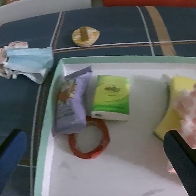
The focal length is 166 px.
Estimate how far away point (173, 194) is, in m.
0.16
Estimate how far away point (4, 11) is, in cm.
43.6
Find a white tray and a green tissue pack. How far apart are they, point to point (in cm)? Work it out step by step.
White tray: at (144, 60), depth: about 25.3 cm
Green tissue pack: at (112, 98), depth: about 21.3 cm
Offset across the image: about 8.0 cm
Depth offset = 25.3 - 21.3 = 4.0 cm
Distance = sqrt(offset across the image^2 + depth offset^2) = sqrt(8.0^2 + 4.0^2) = 8.9 cm
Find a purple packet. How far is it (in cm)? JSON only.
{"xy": [71, 104], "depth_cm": 20.8}
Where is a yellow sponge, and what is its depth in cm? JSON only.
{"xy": [171, 91], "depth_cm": 21.7}
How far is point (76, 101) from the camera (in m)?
0.21
